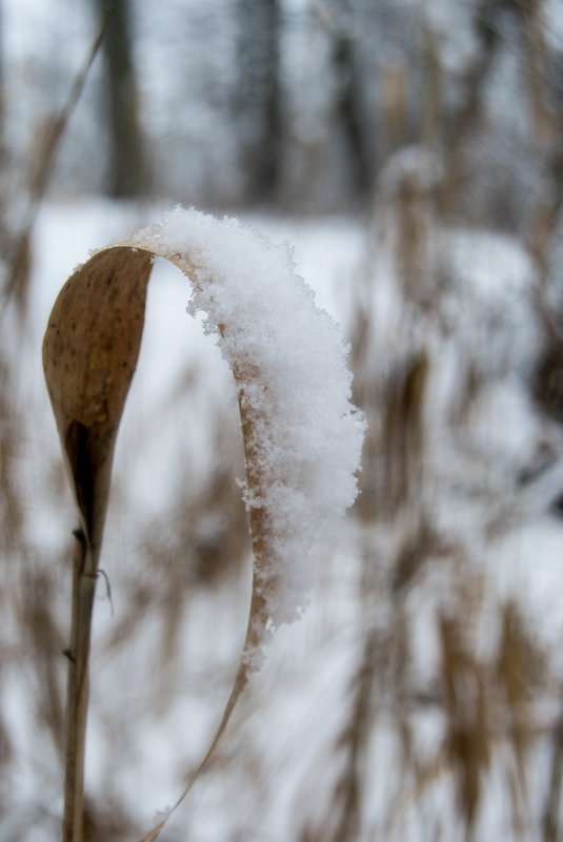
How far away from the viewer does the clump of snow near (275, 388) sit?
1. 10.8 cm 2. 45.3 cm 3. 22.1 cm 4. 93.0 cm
3
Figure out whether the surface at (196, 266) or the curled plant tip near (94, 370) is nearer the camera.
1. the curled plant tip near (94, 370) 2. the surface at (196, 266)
2
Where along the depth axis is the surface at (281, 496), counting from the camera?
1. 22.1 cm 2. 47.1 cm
1
